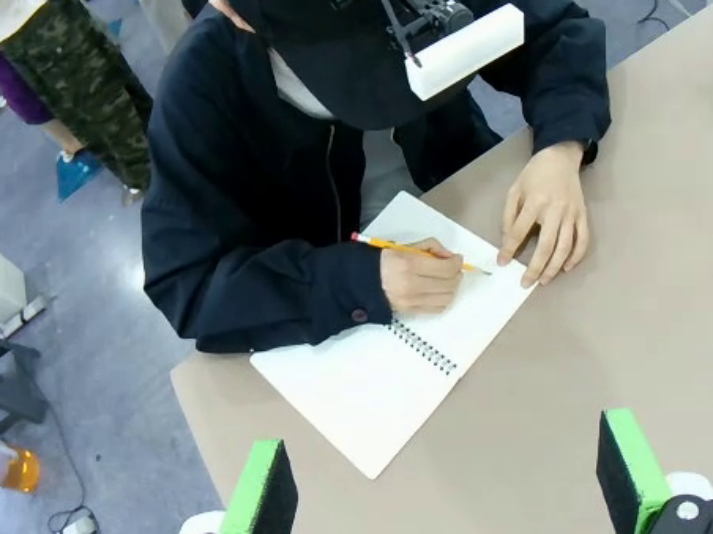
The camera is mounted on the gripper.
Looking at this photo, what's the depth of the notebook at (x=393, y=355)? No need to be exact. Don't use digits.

Sixty centimetres.

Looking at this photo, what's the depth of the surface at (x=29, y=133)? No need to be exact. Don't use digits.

Two hundred seventy-six centimetres.

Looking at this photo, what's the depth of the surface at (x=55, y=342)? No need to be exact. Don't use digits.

One hundred ninety-eight centimetres.

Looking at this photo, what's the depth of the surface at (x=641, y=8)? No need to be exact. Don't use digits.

One hundred eighty-four centimetres.

